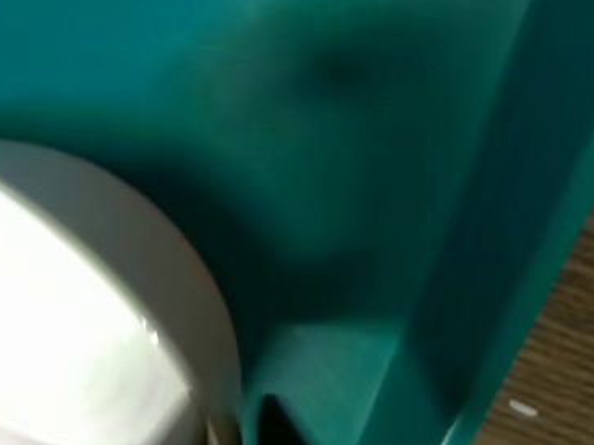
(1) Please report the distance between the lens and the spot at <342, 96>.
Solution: 10.1 cm
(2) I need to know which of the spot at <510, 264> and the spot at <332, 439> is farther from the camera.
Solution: the spot at <332, 439>
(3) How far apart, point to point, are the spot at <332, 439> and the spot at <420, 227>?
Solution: 5.5 cm
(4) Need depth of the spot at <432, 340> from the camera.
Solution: 10.8 cm
